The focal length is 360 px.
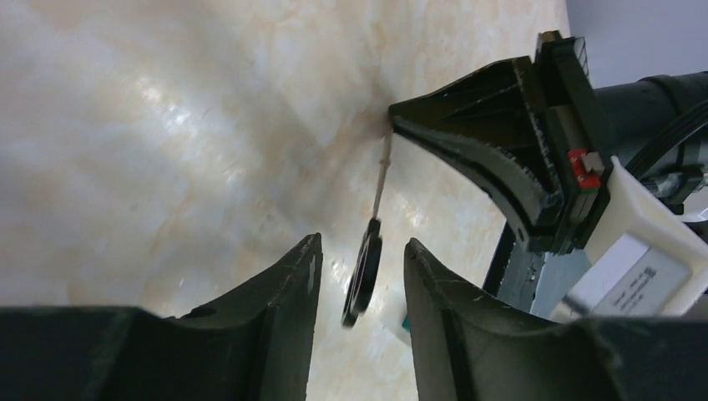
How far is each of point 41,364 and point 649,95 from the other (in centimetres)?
22.4

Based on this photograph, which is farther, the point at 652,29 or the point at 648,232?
the point at 652,29

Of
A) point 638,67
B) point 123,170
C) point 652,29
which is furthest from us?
point 638,67

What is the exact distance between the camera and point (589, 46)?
642 millimetres

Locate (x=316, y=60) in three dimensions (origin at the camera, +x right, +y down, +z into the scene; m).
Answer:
(-0.024, -0.077, 0.197)

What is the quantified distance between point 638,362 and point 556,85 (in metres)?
0.191

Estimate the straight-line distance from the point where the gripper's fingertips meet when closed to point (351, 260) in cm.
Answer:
8.3

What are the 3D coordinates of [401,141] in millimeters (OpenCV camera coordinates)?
(30, -42, 260)

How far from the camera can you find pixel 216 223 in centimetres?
16.1

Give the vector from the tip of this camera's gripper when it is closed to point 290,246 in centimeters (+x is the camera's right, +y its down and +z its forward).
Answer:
(-3.7, 0.5, 4.4)

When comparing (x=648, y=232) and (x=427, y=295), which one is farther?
(x=648, y=232)

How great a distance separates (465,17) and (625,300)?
27.8 centimetres

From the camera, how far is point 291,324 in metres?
0.086

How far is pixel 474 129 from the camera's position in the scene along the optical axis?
199 millimetres

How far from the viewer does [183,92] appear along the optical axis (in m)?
0.147

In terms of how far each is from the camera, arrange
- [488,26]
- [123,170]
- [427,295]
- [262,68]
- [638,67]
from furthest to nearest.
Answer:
[638,67] → [488,26] → [262,68] → [123,170] → [427,295]

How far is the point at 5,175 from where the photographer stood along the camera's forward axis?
110 millimetres

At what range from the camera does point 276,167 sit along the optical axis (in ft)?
0.602

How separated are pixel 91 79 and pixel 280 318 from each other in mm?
113

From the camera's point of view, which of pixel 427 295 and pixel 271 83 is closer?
pixel 427 295

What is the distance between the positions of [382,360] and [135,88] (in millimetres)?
228

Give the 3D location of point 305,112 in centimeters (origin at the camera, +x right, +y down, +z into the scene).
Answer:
(-2.9, -4.7, 19.4)

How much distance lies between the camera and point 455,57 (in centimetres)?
30.9

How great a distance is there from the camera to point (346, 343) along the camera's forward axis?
23.2 cm

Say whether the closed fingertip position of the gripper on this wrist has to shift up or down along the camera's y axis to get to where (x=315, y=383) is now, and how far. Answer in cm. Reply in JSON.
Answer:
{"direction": "down", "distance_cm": 9.0}

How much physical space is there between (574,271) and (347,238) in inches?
24.97

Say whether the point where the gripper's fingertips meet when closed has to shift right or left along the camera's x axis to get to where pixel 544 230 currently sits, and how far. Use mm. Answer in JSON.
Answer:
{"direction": "right", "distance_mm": 93}
